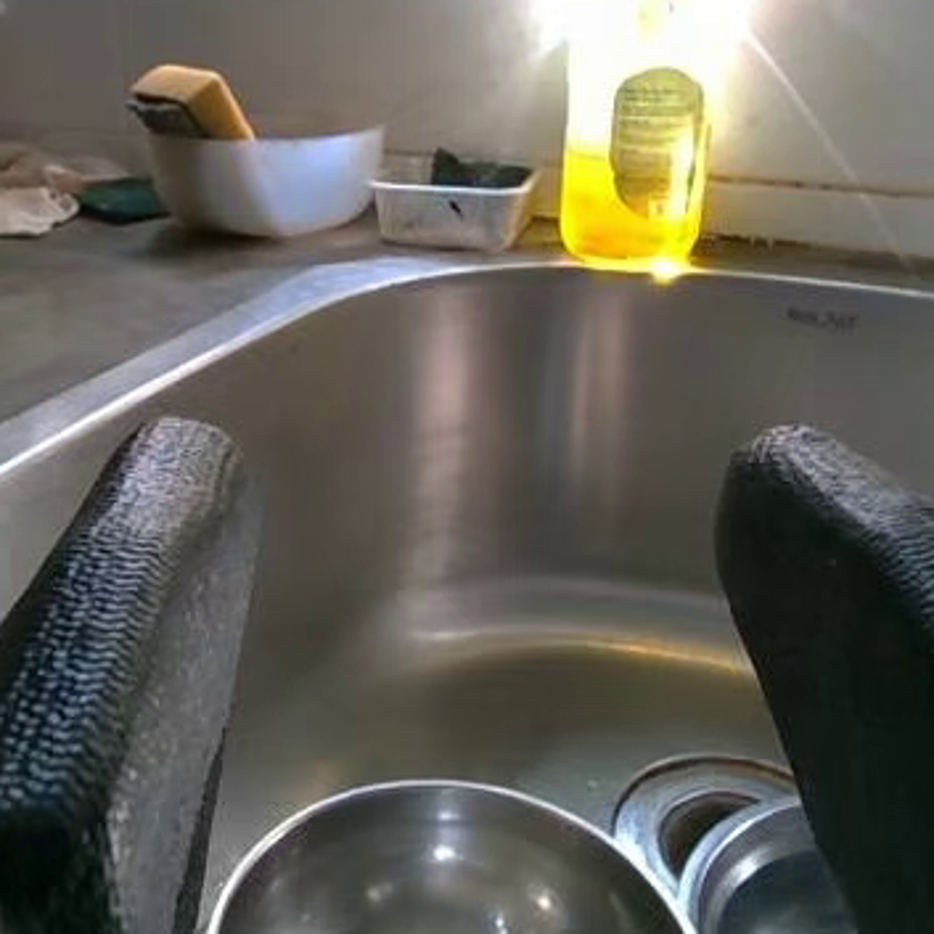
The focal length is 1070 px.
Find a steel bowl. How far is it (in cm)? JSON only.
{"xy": [448, 908], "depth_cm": 34.5}
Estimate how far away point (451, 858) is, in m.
0.359
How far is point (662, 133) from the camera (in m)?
0.503
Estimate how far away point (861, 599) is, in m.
0.075
